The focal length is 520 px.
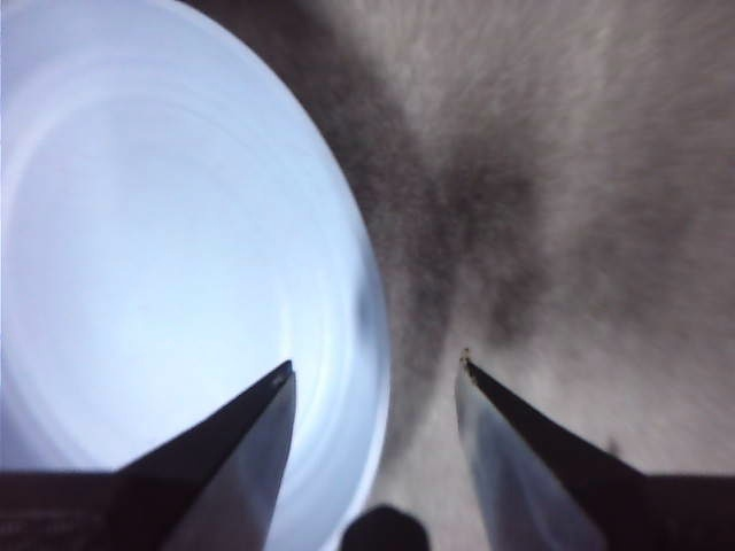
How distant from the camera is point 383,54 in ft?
0.473

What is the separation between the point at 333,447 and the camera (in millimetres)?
160

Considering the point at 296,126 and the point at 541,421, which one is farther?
the point at 296,126

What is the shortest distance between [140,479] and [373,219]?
10.5cm

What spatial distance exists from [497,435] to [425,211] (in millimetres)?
69

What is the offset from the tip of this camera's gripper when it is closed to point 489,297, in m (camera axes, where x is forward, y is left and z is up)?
(0.022, -0.031, 0.023)

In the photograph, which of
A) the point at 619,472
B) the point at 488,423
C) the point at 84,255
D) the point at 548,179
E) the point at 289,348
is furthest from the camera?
the point at 84,255

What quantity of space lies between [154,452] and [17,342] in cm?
15.2

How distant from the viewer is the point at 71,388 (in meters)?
0.196

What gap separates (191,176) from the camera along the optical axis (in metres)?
0.168

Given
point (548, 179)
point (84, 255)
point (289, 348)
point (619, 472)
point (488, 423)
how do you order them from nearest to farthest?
point (619, 472), point (488, 423), point (548, 179), point (289, 348), point (84, 255)

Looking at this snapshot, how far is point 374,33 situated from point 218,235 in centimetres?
7.8

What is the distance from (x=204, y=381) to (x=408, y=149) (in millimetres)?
105

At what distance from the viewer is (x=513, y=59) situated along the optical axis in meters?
0.133

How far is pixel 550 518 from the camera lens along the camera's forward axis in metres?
0.080

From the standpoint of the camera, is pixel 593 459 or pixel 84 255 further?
pixel 84 255

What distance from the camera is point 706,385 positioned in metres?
0.129

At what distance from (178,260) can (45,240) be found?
5.7 centimetres

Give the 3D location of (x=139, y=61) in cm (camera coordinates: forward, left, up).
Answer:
(16.0, 7.3, 6.6)

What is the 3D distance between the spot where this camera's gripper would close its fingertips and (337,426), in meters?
0.044

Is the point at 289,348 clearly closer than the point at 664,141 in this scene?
No

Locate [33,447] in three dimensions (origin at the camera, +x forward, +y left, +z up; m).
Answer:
(0.195, 0.129, -0.065)

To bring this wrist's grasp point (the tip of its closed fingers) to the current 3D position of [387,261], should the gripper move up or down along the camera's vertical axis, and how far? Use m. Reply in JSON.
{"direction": "up", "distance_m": 0.033}

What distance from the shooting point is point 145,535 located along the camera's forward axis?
61 mm

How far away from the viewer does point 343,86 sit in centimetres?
15.0

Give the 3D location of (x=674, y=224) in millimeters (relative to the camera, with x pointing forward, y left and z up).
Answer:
(126, -72, 12)

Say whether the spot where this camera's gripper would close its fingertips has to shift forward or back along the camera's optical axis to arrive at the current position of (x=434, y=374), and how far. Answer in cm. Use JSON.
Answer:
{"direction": "forward", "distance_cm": 3.1}
